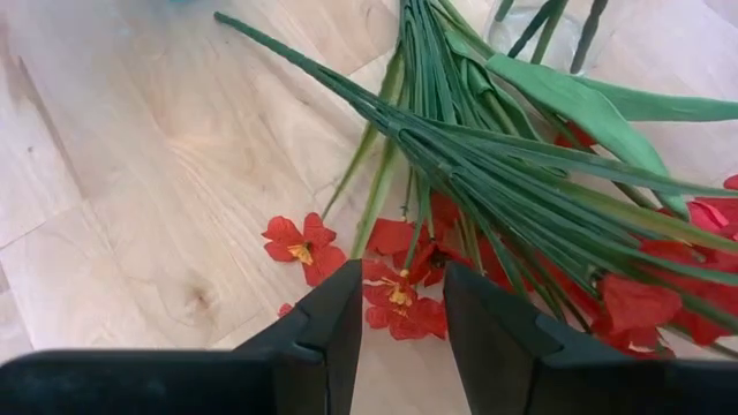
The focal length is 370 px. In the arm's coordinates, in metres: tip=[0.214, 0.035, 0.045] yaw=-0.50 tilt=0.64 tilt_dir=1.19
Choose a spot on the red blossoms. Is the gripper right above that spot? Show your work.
Red blossoms: at (397, 293)
Spot straight below the gripper: (405, 286)
Gap right in the image ≈ -0.003 m
Gap up in the image ≈ -0.003 m
Image right, in the arm's axes = (cos(yaw), sin(yaw)) = (cos(-0.50), sin(-0.50)) = (0.878, -0.479)
Image up, in the arm's axes = (-sin(yaw), cos(yaw)) = (0.479, 0.878)
Move = gap right * image right + gap up * image up = -0.003 * (0.878, -0.479) + (-0.003) * (0.479, 0.878) = (-0.004, -0.001) m
Goal = tip + move = (0.214, 0.035) + (-0.004, -0.001) = (0.210, 0.034) m
Length of the move = sqrt((-0.004)^2 + (-0.001)^2) = 0.004 m
Lined up (within 0.02 m)? 0.004 < 0.02, so yes
